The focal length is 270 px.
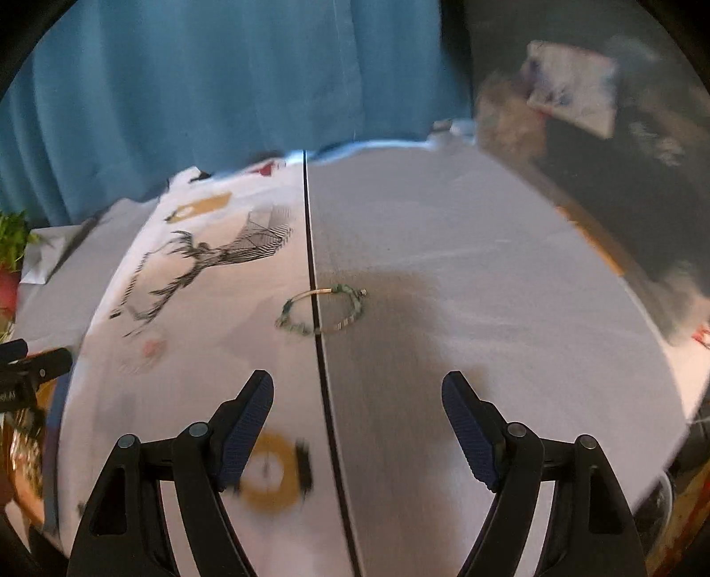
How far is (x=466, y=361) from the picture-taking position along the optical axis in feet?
0.59

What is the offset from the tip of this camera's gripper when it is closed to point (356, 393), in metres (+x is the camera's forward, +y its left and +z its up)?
(0.044, 0.001, -0.025)

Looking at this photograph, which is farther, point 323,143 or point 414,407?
point 323,143

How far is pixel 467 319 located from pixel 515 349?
0.151ft

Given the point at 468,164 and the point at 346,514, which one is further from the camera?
the point at 468,164

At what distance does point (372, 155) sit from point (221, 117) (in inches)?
11.15

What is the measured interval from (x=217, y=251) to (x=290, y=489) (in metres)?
0.26

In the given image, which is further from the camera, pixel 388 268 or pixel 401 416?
pixel 388 268

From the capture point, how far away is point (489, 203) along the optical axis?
1.026 ft

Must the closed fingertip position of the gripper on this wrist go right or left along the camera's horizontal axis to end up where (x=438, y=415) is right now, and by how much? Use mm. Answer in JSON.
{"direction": "right", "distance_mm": 52}

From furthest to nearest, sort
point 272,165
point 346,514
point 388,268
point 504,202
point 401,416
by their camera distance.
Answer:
point 272,165 → point 504,202 → point 388,268 → point 401,416 → point 346,514

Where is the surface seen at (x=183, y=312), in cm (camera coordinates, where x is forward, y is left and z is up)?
(23.1, 17.1, -1.2)

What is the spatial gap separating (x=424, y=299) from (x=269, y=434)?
15.7 centimetres

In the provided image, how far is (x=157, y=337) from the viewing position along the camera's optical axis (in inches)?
8.38

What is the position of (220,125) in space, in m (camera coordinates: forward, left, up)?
(0.362, 0.237, 0.304)

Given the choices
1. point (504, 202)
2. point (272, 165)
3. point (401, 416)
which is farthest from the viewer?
point (272, 165)

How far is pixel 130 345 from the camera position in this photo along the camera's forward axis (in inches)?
8.14

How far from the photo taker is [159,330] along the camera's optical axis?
0.22 m

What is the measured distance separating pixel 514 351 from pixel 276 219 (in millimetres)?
295

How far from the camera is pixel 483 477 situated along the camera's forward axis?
64 millimetres

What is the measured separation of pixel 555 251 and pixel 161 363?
417 millimetres

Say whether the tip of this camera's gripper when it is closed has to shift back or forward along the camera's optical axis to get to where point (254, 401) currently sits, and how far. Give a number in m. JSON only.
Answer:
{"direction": "back", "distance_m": 0.039}

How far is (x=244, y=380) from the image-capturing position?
18.4cm

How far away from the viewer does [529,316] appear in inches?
7.83

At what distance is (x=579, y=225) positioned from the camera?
0.28m

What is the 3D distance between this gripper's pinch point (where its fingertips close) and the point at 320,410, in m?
0.06

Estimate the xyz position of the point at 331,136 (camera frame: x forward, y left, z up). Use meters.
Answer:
(0.412, 0.043, 0.282)
